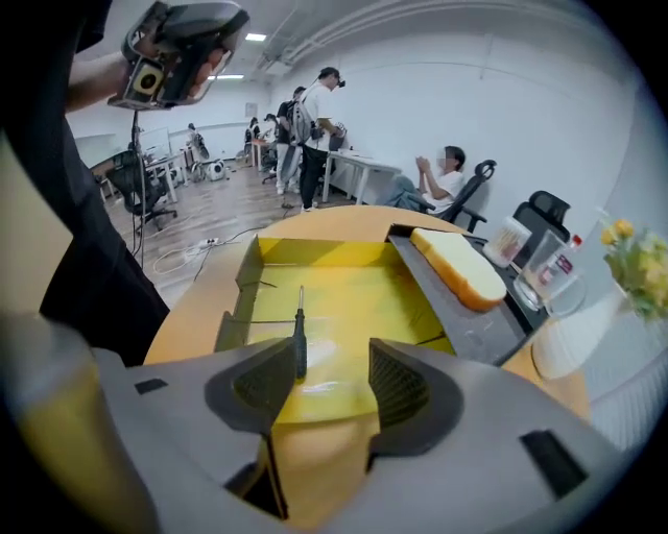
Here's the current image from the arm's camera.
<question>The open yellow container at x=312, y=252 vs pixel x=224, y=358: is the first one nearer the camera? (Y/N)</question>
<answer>N.</answer>
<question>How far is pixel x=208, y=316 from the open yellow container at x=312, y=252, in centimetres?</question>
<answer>16.2 centimetres.</answer>
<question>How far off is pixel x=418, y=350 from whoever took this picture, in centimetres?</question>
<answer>8.0 centimetres.</answer>
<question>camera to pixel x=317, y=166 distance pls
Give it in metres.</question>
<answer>1.602 metres.</answer>
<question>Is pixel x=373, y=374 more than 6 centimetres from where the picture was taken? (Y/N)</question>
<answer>Y.</answer>
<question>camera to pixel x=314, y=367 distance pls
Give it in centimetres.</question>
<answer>13.6 centimetres.</answer>
